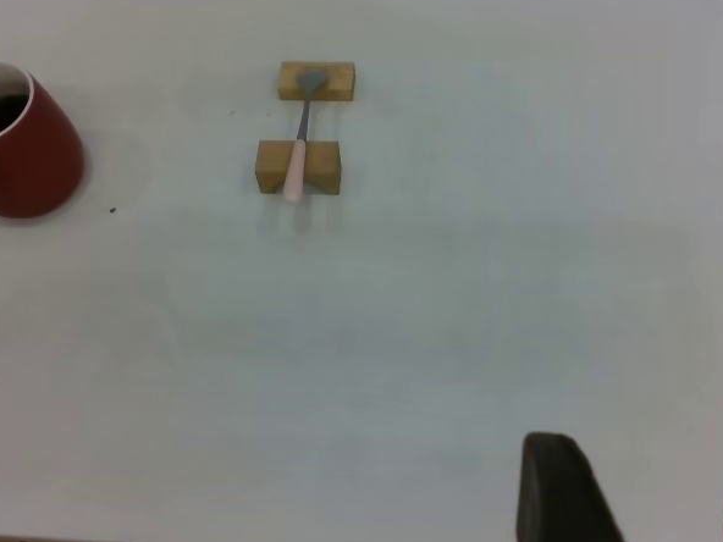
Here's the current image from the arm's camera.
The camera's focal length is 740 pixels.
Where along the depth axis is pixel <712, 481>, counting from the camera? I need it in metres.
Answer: Around 0.455m.
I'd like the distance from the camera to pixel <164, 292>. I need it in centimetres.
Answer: Around 53.1cm.
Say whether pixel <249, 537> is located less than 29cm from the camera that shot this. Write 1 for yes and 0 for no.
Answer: 0
